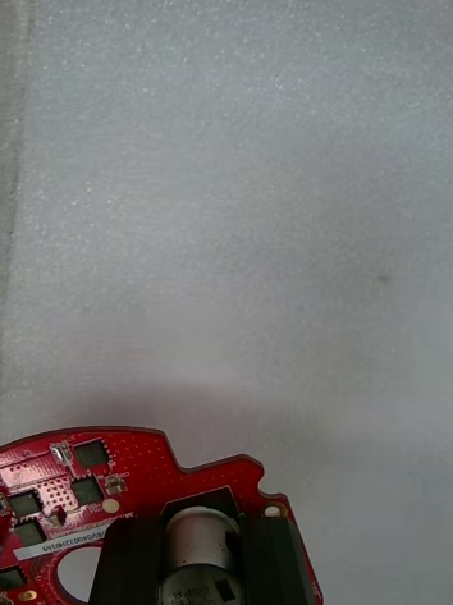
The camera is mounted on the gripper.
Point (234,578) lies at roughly 92 mm from the camera.
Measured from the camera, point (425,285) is 138 mm away.
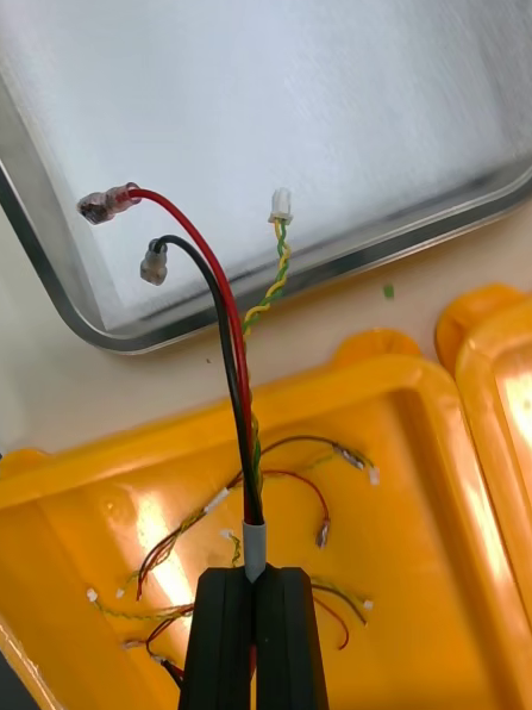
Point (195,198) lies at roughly 244 mm from the camera.
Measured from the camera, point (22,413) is 314 mm away.
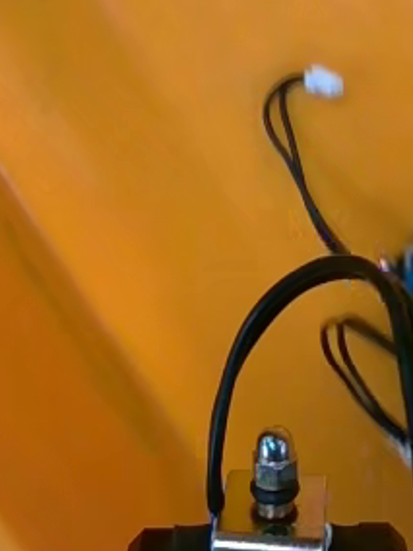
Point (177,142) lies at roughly 199 mm from the camera.
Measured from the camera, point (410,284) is 180 mm away.
